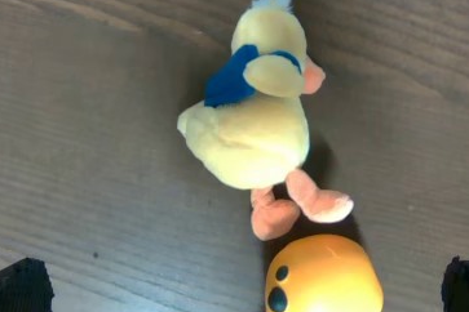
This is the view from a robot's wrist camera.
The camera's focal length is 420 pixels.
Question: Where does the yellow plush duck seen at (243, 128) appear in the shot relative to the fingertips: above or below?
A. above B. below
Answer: A

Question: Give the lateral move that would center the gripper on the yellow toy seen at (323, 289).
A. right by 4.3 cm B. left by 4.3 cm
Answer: A

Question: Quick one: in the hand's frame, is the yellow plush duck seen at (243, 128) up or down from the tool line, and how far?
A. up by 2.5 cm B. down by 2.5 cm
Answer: B

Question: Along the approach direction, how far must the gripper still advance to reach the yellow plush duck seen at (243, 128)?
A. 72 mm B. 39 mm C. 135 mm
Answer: C

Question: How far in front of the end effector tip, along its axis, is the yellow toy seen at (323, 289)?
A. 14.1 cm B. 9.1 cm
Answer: B

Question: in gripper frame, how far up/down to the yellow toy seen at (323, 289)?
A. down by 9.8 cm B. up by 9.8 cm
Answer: A

